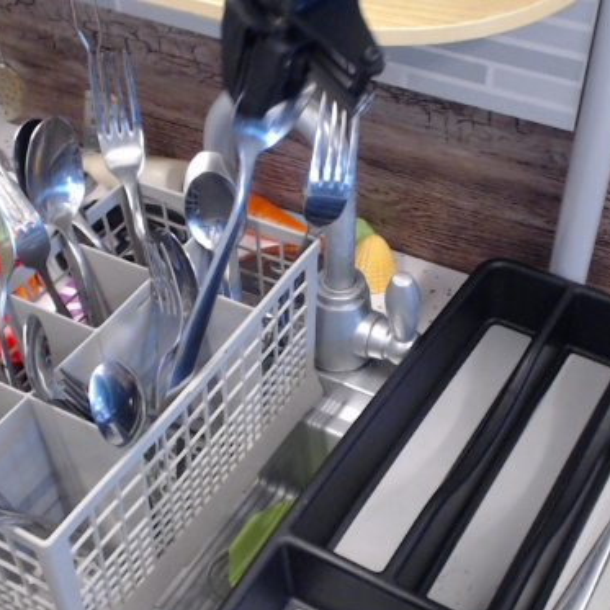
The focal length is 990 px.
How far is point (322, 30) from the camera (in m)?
0.378
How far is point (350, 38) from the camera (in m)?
0.380
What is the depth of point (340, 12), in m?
0.385
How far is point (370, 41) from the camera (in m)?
0.381
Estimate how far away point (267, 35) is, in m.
0.406
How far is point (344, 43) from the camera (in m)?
0.378
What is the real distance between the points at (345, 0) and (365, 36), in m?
0.019
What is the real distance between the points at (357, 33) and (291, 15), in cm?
2.6
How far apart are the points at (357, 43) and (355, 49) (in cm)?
0.4
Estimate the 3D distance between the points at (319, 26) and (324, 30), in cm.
0.2
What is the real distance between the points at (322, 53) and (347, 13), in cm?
1.9
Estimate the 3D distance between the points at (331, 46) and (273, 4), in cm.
2.8
